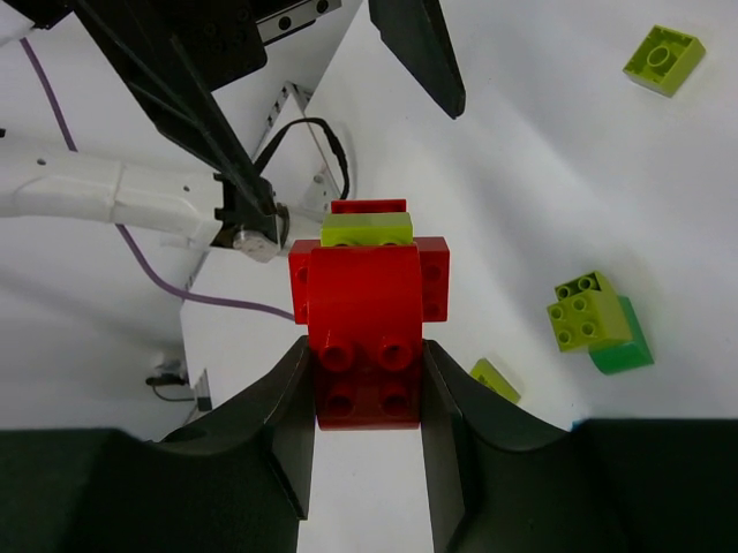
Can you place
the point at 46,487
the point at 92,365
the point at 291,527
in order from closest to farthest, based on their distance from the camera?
the point at 46,487
the point at 291,527
the point at 92,365

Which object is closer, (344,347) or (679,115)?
(344,347)

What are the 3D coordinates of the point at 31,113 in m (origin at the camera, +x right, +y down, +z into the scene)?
(-0.535, -0.261, 0.694)

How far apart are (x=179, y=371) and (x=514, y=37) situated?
1282 mm

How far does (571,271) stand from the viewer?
0.345 meters

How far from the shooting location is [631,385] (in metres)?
0.302

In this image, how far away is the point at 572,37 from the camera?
0.365 meters

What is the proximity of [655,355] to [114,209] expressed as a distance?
472 millimetres

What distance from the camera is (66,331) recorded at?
1.107 metres

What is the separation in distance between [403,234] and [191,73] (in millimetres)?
91

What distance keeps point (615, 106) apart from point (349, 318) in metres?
0.309

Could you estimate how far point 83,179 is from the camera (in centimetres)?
41.2

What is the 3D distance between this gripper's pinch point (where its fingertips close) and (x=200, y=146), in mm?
115

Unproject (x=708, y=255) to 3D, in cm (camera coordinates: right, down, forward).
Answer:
(20.4, -1.7, 27.6)

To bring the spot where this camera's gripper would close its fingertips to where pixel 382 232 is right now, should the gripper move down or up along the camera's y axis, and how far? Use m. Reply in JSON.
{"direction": "up", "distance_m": 0.038}

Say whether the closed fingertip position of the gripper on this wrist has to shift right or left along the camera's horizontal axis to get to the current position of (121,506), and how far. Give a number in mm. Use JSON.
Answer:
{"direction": "left", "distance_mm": 19}

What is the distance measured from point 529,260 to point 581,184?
0.231 feet

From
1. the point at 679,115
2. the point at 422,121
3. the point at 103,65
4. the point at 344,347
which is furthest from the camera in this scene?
the point at 103,65

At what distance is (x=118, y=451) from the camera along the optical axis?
3.7cm

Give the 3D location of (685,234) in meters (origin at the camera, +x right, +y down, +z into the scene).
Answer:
(0.197, -0.031, 0.287)

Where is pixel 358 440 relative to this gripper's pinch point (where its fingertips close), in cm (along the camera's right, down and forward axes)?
(-1.9, 15.8, 36.4)

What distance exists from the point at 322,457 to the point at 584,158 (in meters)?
0.443

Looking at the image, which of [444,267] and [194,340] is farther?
[194,340]

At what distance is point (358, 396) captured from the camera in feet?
0.429

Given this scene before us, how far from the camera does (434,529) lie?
0.111m

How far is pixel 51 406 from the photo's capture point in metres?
1.294

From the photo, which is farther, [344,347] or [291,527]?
[344,347]
